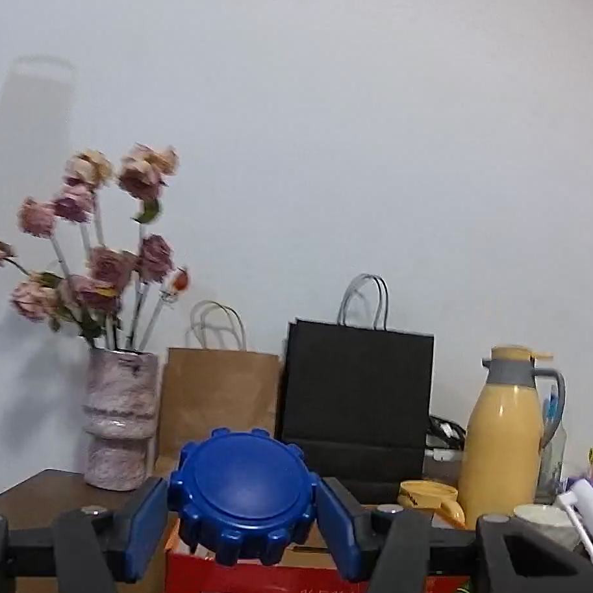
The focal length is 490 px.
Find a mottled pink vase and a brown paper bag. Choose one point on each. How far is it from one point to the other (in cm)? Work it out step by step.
Mottled pink vase: pixel (122, 380), depth ≈ 77.9 cm
Brown paper bag: pixel (208, 389), depth ≈ 84.9 cm
Difference across the image ≈ 13.9 cm
Depth difference = 84.9 - 77.9 = 7.0 cm
Total distance = √(difference across the image² + depth difference²) = √(13.9² + 7.0²) = 15.6 cm
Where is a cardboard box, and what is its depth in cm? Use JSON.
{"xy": [306, 579], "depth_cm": 37.8}
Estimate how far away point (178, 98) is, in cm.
90.5
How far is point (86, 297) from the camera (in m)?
0.71
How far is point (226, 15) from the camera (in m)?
0.91
